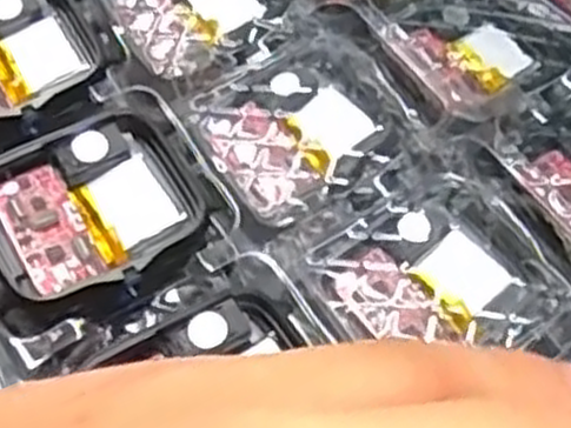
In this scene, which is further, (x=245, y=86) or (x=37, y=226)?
(x=245, y=86)

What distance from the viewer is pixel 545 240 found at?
208 millimetres

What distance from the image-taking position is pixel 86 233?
191 mm

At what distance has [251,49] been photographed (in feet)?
0.764

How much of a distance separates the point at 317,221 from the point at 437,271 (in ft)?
0.099

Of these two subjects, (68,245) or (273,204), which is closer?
(68,245)

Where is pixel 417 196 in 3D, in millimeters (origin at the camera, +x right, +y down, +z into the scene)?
(30, -4, 213)

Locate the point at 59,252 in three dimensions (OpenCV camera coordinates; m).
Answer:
(-0.046, 0.008, 0.188)

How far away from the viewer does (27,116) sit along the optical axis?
205 mm

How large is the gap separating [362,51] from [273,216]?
0.055 meters

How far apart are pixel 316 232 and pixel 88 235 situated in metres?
0.049

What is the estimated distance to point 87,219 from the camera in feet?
0.632

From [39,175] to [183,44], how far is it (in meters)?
0.055

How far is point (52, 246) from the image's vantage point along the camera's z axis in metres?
0.189

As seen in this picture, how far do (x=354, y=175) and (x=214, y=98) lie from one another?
0.131 feet

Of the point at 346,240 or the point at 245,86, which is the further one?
the point at 245,86

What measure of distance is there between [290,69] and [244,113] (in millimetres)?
20

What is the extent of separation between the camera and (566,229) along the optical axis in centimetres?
20.5

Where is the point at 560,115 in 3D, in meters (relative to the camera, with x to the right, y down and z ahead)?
(0.068, -0.024, 0.226)

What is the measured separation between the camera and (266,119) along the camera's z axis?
8.76 inches

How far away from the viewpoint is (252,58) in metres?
0.232
